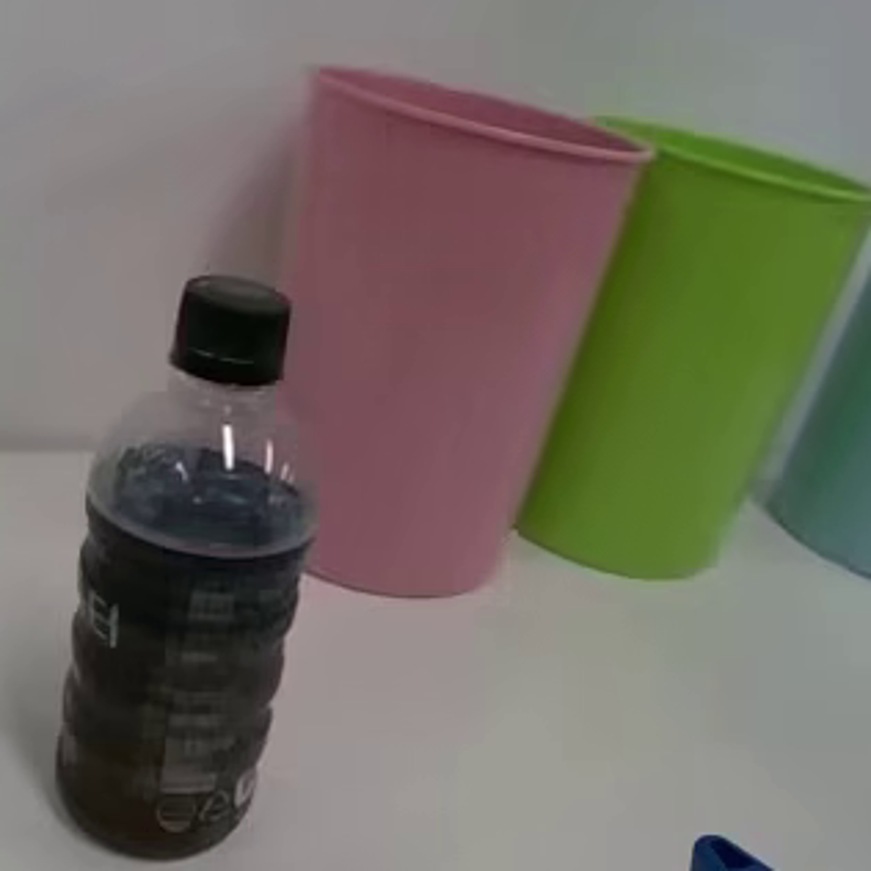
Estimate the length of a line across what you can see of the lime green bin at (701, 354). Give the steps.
Actual span ≈ 26.3 cm
Edge pixels: (651, 579), (743, 148)
Span in the image = √((743 − 651)² + (579 − 148)²) = 441 px
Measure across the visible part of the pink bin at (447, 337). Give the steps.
Actual span ≈ 26.9 cm
Edge pixels: (359, 592), (486, 98)
Span in the image = √((486 − 359)² + (592 − 98)²) = 510 px
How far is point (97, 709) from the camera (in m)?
0.335
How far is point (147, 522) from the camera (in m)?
0.298
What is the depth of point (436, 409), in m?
0.489
